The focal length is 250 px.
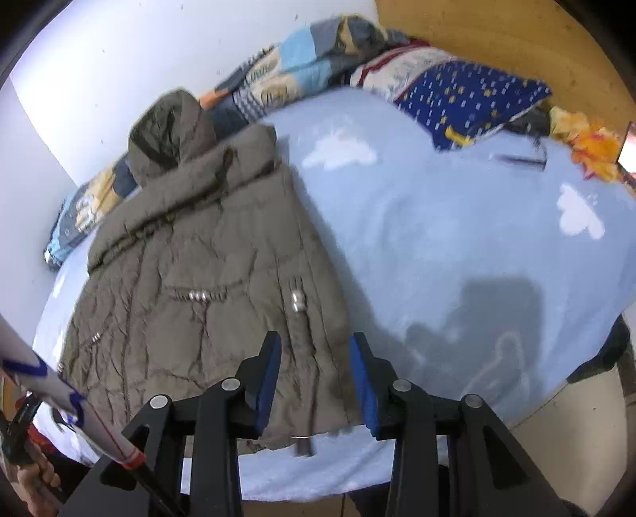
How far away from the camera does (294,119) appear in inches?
20.84

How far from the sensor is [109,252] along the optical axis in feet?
1.164

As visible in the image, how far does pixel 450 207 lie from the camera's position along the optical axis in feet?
0.799

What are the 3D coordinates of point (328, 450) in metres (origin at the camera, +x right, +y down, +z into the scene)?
(0.011, 0.136, 0.153)

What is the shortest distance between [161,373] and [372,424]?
227mm

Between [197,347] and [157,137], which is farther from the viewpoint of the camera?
[157,137]

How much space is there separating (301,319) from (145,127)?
0.721m

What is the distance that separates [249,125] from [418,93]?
481mm

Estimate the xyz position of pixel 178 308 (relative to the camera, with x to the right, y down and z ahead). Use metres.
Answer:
(-0.149, 0.037, 0.238)

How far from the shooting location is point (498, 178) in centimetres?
24.6

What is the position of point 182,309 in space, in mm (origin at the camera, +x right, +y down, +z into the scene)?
(-143, 39, 235)

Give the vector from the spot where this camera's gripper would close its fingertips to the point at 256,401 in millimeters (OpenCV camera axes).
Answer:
(-20, 5, -59)

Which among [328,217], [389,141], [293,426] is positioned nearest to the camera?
[293,426]

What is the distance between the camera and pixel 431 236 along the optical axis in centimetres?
23.0

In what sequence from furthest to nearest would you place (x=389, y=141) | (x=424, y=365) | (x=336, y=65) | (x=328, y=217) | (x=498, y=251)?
(x=336, y=65) > (x=389, y=141) > (x=328, y=217) > (x=498, y=251) > (x=424, y=365)

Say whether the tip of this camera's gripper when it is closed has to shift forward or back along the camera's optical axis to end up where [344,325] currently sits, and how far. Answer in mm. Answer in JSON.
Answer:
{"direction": "forward", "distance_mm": 46}

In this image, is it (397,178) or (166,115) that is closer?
(397,178)

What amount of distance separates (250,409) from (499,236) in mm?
270

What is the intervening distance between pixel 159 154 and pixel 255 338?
0.670 m

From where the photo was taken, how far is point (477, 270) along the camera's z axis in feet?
0.638

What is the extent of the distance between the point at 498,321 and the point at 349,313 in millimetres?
135

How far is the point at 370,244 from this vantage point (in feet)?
0.807

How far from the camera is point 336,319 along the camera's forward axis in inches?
6.95

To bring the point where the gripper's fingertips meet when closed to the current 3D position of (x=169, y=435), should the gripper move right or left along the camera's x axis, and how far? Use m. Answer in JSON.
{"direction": "left", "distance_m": 0.045}

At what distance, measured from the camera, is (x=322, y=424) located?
141 mm

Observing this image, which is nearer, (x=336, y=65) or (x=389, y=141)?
(x=389, y=141)

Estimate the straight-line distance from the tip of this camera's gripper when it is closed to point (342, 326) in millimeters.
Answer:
49
